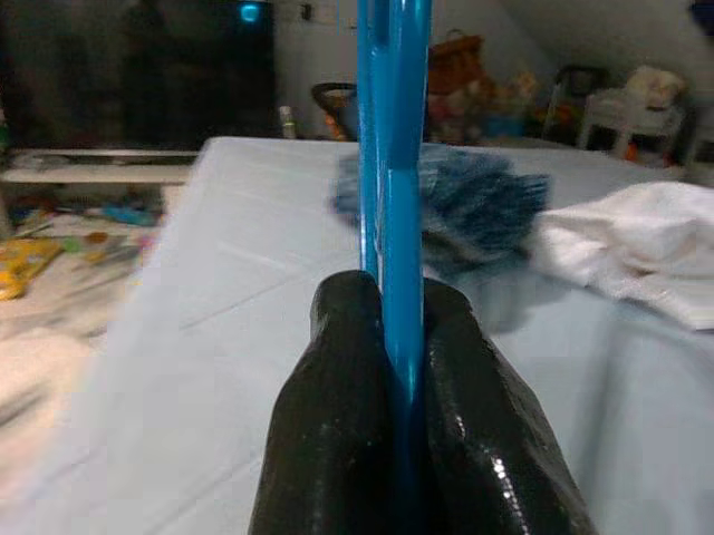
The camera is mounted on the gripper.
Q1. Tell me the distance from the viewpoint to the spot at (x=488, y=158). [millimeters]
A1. 389 millimeters

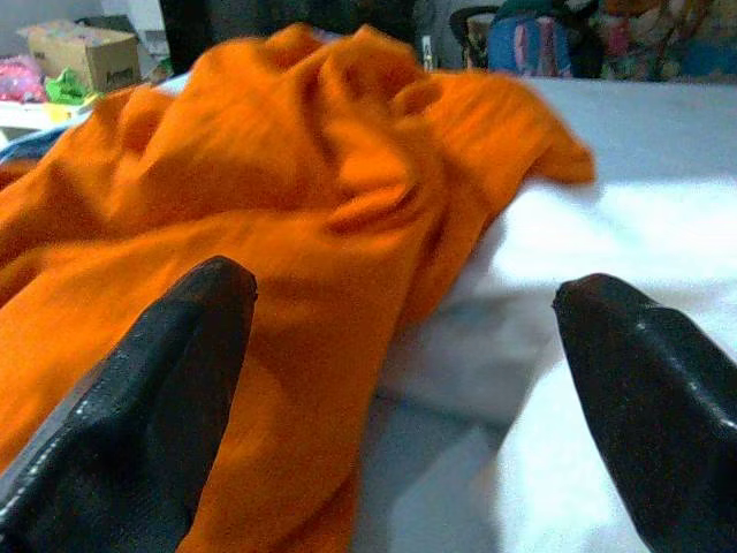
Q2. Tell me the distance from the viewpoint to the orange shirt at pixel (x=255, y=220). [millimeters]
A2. 126 millimeters

